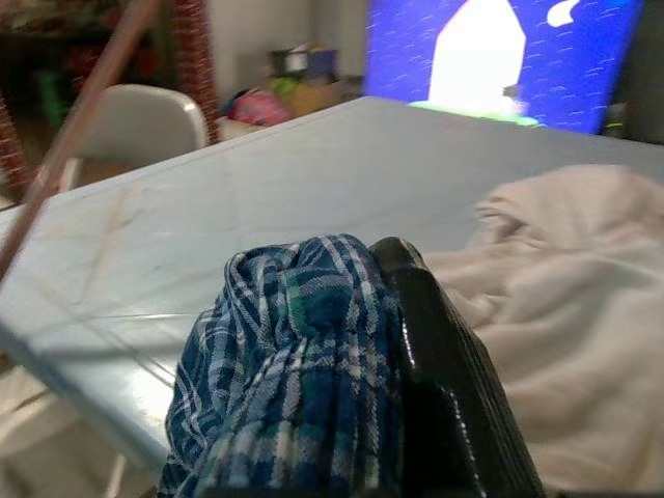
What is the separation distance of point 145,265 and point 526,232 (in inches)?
11.06

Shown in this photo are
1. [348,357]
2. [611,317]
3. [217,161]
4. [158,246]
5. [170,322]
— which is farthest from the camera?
[217,161]

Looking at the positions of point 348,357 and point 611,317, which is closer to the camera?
point 348,357

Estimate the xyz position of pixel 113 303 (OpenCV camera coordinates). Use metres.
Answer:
(-0.148, 0.040, 0.285)

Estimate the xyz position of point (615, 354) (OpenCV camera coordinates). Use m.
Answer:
(0.111, 0.043, 0.164)

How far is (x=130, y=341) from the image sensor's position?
25.4 cm

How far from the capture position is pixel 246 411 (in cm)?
6.0

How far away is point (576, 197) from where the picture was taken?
290 mm

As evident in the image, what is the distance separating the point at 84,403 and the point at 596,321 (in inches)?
9.87

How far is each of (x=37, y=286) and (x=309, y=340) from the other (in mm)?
312

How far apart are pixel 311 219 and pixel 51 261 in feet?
0.706

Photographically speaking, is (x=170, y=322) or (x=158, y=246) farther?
(x=158, y=246)

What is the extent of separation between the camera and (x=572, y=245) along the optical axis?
0.251 metres

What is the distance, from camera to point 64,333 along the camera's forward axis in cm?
26.0

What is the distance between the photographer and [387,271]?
3.14 inches

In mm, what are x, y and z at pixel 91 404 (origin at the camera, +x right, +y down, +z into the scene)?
(-125, 83, 219)

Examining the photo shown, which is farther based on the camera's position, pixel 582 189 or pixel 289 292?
pixel 582 189

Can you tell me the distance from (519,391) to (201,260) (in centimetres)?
24.7

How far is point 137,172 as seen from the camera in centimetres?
49.6

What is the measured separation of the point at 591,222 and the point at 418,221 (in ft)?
0.512

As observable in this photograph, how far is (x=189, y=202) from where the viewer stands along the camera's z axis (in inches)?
16.83

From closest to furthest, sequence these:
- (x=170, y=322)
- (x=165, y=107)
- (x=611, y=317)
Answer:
1. (x=611, y=317)
2. (x=170, y=322)
3. (x=165, y=107)

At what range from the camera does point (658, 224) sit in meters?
0.255
